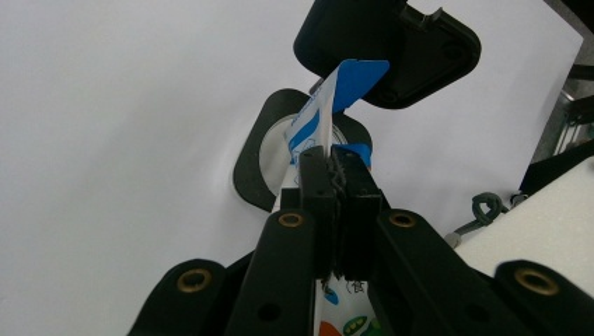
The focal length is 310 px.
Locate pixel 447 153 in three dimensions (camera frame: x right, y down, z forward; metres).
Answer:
(0.150, -0.015, 0.302)

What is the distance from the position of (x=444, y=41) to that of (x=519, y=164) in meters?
0.273

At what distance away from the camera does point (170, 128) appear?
0.239 metres

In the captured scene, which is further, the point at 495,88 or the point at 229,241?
the point at 495,88

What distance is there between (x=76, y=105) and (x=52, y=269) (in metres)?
0.118

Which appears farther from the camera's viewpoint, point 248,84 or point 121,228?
point 248,84

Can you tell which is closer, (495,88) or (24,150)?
(24,150)

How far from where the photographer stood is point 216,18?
10.12 inches

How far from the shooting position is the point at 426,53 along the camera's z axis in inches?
5.17

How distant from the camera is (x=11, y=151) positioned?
0.211m

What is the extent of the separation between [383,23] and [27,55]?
0.824 feet

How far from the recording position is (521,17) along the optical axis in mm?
346

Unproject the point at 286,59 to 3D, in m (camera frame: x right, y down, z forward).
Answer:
(-0.009, -0.097, 0.269)

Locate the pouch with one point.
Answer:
[315, 125]

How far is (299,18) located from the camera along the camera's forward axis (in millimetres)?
277

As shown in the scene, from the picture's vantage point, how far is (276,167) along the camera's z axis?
17.7 cm

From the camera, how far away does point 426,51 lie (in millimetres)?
130

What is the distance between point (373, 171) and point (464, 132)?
0.370ft
